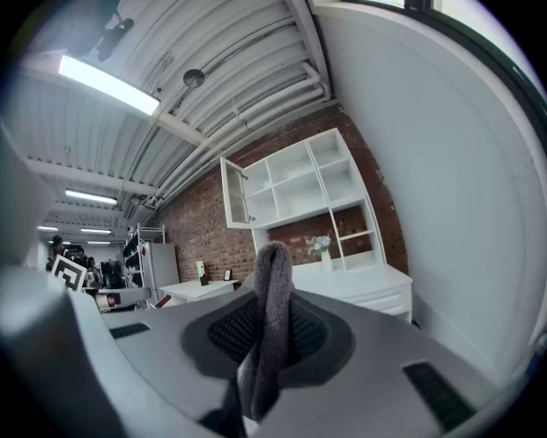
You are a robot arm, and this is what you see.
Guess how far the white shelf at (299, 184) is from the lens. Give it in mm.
approx. 1247 millimetres
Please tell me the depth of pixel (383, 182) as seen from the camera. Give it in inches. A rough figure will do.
approx. 41 inches
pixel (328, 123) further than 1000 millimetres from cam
yep
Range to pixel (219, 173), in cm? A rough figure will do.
approx. 198 centimetres
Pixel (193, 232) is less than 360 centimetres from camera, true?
yep
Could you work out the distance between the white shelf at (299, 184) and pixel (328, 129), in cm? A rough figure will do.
approx. 83 centimetres
